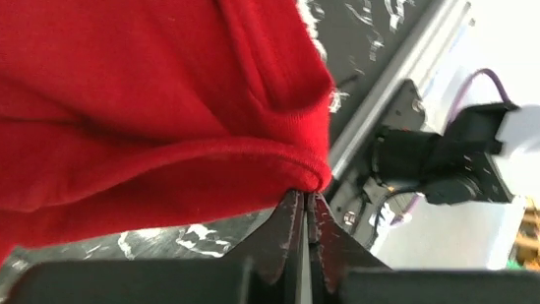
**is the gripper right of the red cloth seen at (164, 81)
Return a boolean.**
True

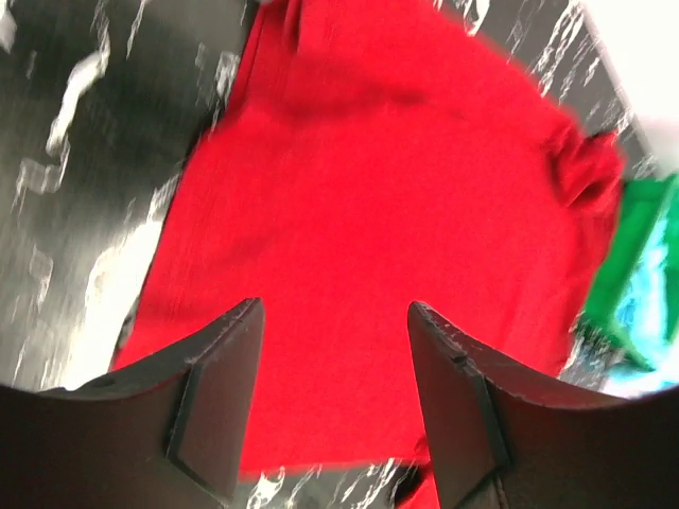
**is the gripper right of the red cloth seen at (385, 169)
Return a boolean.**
False

